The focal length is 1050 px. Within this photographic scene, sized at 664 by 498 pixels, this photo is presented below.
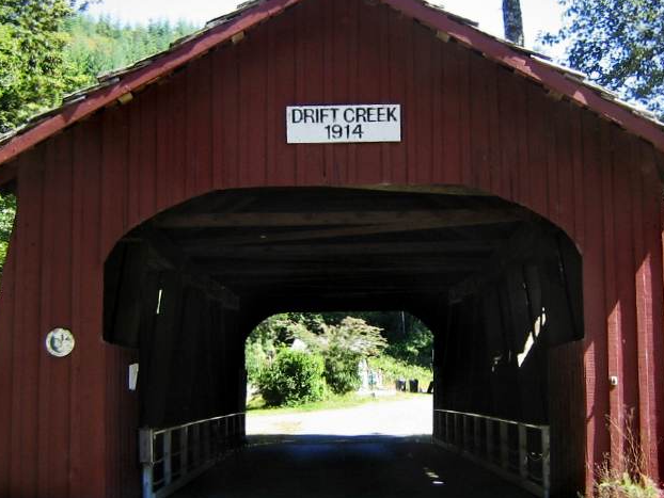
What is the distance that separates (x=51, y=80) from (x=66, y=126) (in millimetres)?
21004

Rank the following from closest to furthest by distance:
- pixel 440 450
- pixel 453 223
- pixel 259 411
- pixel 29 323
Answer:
pixel 29 323 < pixel 453 223 < pixel 440 450 < pixel 259 411

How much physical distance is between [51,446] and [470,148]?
476 centimetres

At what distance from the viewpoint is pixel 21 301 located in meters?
9.76

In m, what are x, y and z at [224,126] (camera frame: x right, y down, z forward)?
(-1.01, -1.16, 9.96)

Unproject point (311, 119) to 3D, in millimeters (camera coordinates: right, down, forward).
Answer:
(-197, -1219, 9957)

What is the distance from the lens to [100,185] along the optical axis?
32.5ft

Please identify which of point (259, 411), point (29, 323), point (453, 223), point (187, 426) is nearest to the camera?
point (29, 323)

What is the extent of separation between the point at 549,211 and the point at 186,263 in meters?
5.94

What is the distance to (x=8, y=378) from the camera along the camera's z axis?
9.63 m

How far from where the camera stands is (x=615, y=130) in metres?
10.1

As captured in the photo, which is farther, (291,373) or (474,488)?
(291,373)

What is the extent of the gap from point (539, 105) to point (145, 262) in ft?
14.7

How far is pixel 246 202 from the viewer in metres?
12.2

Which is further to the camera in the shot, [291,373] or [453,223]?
[291,373]

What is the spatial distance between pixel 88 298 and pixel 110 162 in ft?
4.26

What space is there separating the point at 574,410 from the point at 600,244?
161 cm

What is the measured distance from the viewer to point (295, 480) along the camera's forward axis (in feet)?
46.7

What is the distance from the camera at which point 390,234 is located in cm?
1408

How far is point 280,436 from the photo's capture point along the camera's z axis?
81.9 feet

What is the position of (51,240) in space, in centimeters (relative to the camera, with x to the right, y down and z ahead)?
(-263, -8, 984)

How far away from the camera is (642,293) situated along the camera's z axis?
988cm
